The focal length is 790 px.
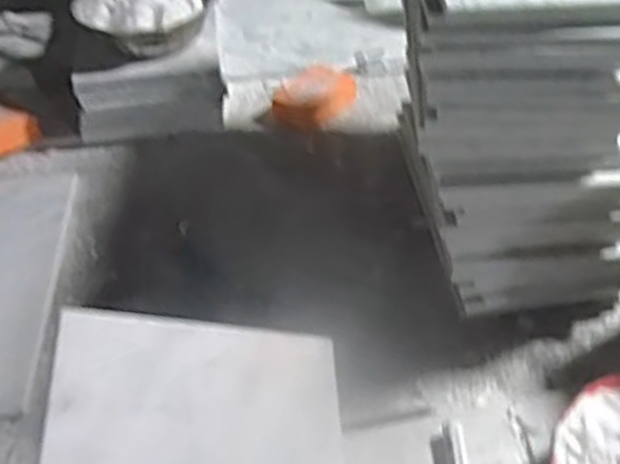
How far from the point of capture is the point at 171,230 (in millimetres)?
816

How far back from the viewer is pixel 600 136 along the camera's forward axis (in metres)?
0.567

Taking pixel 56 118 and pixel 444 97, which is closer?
pixel 444 97

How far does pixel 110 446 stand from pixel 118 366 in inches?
1.65

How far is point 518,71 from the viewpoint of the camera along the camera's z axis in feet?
1.778

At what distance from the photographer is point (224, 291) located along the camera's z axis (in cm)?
73.9

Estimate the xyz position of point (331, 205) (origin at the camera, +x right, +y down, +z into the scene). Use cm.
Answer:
(2.4, -2.9, 84.5)

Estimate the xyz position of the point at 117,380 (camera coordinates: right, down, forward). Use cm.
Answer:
(-9.4, 7.3, 42.5)

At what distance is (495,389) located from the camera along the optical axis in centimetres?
63.1

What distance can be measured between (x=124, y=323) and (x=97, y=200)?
0.434m

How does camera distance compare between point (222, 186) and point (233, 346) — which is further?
point (222, 186)

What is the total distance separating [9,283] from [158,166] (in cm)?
21.4

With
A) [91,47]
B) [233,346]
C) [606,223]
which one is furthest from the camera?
[91,47]

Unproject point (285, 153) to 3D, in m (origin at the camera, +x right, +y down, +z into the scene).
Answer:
(-0.026, -0.091, 0.916)

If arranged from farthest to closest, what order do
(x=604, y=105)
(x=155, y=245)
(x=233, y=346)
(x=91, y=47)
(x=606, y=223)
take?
(x=91, y=47) > (x=155, y=245) > (x=606, y=223) > (x=604, y=105) > (x=233, y=346)

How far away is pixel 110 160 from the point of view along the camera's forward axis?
922 mm

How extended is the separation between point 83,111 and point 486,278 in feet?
1.616

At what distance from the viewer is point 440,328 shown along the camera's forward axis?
0.692 metres

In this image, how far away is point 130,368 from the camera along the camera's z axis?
432 mm

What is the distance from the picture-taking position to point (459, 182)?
0.605 m

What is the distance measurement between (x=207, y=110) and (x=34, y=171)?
19.1 centimetres

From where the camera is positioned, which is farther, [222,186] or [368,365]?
[222,186]

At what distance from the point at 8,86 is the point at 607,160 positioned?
75.0 cm
